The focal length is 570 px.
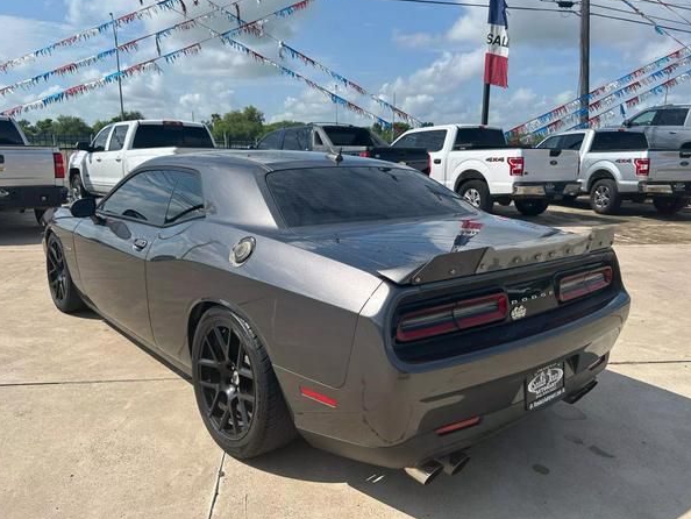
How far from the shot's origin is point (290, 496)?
2.58 meters

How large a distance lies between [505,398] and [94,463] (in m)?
1.99

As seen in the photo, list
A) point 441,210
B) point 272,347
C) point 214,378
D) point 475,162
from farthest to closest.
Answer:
point 475,162
point 441,210
point 214,378
point 272,347

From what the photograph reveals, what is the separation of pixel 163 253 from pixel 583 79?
19970 mm

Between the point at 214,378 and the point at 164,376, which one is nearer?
the point at 214,378

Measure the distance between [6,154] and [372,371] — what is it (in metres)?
8.78

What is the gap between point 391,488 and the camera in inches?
104

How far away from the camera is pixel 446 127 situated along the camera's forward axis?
40.2ft

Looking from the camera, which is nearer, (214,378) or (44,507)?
(44,507)

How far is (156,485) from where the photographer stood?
2.64 m

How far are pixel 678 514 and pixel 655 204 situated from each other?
13.2 m

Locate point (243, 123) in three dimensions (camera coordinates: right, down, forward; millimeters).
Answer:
(-13821, -18395, 77716)

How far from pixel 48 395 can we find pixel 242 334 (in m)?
1.71

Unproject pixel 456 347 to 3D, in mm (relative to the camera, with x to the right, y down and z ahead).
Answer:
(431, 341, 2225)

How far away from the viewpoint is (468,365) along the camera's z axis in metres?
2.19

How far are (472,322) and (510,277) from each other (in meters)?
0.28

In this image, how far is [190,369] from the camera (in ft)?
10.5

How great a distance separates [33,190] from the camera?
9.03 m

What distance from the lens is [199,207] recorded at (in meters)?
3.21

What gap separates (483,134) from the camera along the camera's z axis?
1232cm

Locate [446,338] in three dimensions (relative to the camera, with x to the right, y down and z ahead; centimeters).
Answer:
(39, 31, 224)

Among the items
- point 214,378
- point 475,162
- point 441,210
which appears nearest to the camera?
point 214,378

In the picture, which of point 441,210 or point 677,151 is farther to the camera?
point 677,151
